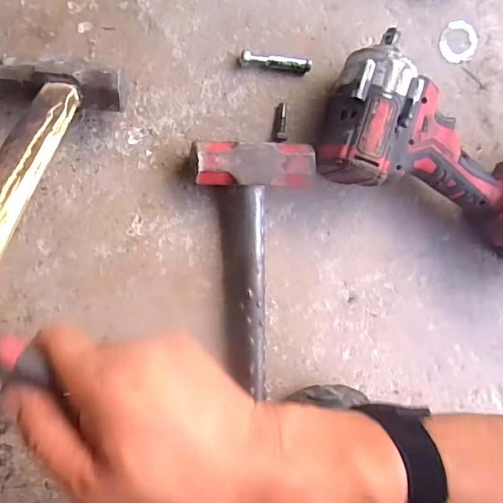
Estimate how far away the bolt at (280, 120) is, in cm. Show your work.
Opposite edges: (279, 103), (279, 142)
True size ≈ 3.7 cm
Size in pixels = 142 - 103 = 39 px
Focal length ≈ 490 px
Distance from the camera = focal length × true size / size in pixels = 490 × 3.7 / 39 = 46.5 cm
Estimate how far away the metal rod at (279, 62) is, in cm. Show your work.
Opposite edges: (238, 58), (311, 68)
True size ≈ 6.8 cm
Size in pixels = √((311 - 238)² + (68 - 58)²) = 74 px
Distance from the camera = focal length × true size / size in pixels = 490 × 6.8 / 74 = 45.0 cm
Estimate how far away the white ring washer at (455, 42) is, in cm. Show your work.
Opposite edges: (458, 20), (458, 64)
True size ≈ 4.3 cm
Size in pixels = 64 - 20 = 44 px
Distance from the camera = focal length × true size / size in pixels = 490 × 4.3 / 44 = 47.9 cm
